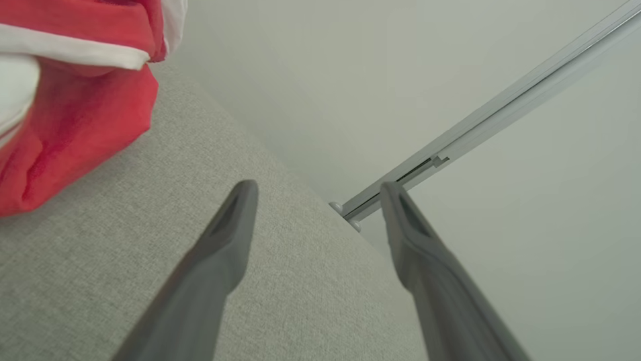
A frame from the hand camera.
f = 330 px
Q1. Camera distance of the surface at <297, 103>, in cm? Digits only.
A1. 68.0

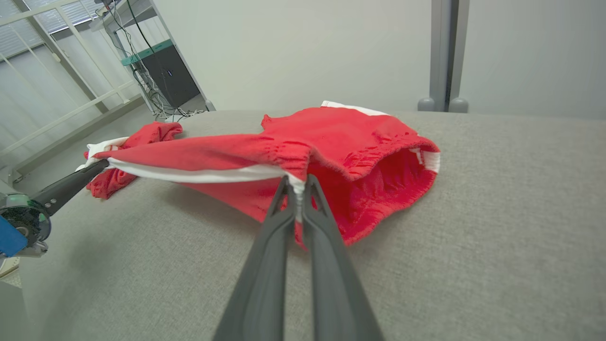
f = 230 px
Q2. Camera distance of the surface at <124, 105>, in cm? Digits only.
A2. 222.2

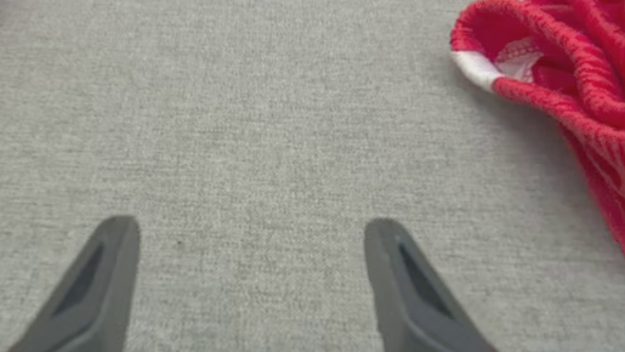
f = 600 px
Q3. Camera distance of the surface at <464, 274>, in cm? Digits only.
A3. 15.6

